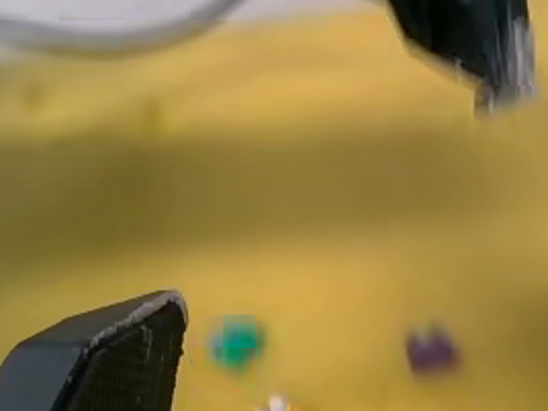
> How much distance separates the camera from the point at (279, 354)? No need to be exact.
30 cm.
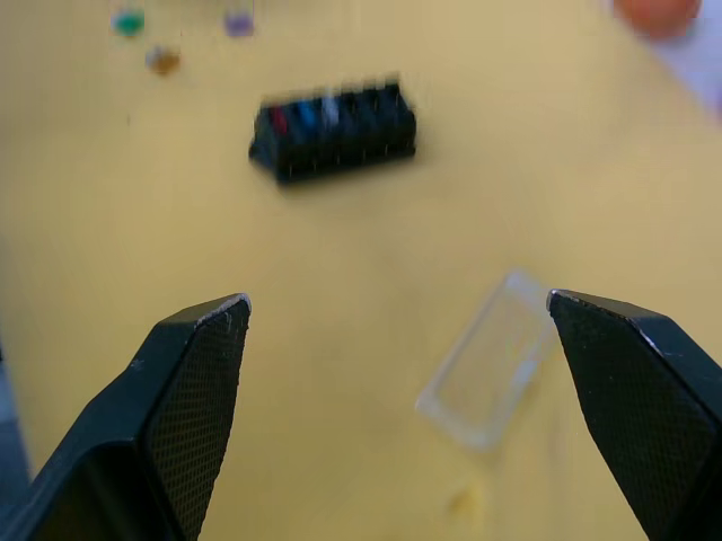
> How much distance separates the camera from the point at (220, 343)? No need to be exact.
8 cm.
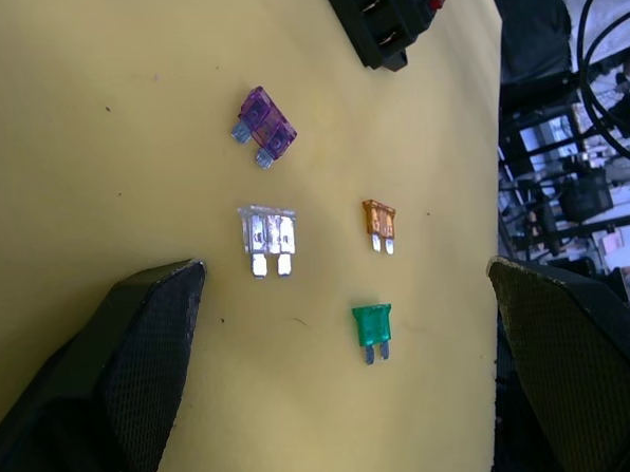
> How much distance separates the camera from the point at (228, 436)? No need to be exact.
9 cm.
